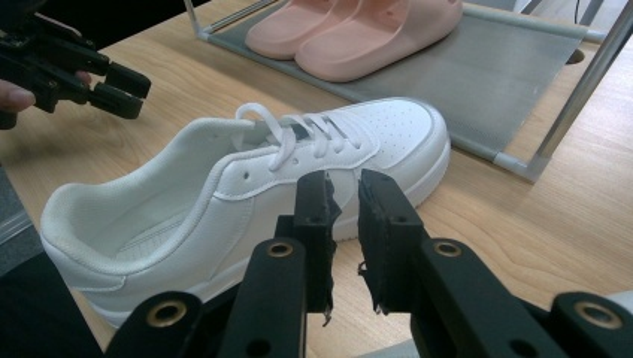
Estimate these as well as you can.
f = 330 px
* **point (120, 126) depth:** 37.0 centimetres
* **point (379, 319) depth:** 20.6 centimetres
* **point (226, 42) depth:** 46.7 centimetres
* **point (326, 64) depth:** 35.6 centimetres
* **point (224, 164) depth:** 16.1 centimetres
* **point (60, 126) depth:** 38.2 centimetres
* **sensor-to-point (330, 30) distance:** 39.8 centimetres
